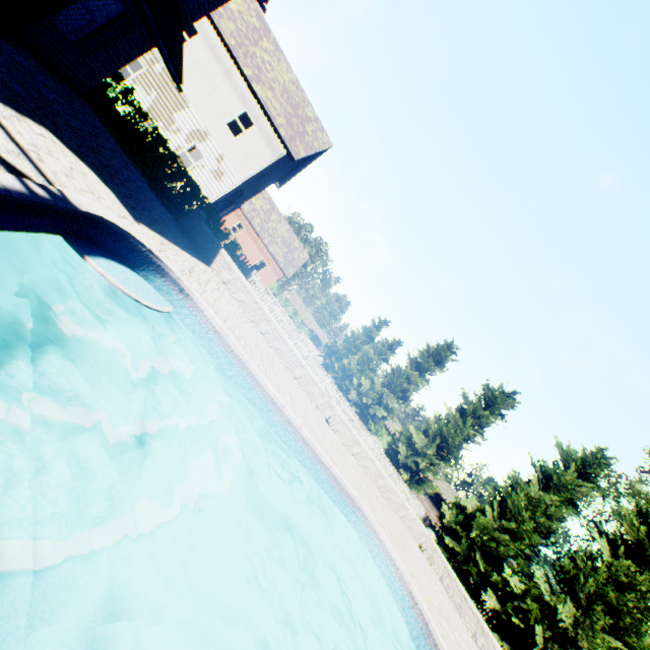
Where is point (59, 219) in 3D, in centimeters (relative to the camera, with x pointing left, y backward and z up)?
(385, -471, 152)

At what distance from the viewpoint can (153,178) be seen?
44.1ft

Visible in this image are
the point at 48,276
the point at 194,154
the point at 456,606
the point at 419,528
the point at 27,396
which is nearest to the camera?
the point at 27,396

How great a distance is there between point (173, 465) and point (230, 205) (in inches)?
876

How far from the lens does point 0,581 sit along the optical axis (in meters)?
3.51

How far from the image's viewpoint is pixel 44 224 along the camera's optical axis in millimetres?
4562

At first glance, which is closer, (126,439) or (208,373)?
(126,439)

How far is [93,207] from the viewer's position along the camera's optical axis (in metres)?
5.21

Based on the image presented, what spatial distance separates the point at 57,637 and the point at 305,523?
24.1 ft

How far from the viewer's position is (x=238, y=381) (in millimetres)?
8531

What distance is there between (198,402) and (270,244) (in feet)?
113

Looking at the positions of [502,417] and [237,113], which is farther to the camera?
[502,417]

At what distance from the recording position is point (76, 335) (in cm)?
514

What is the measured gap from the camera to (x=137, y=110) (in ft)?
44.2

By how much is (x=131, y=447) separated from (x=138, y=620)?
7.71ft

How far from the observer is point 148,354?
6.84 metres

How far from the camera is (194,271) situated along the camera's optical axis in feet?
30.8

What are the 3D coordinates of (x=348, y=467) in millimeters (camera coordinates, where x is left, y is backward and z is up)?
(-927, -12625, -5543)

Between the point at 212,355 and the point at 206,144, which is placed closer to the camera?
the point at 212,355

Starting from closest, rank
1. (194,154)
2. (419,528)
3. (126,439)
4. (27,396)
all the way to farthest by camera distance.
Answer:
(27,396), (126,439), (419,528), (194,154)

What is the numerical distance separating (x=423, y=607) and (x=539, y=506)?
1349 cm

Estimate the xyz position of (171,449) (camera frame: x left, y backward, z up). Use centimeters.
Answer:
(342, -723, -277)

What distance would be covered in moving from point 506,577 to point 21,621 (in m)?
19.1
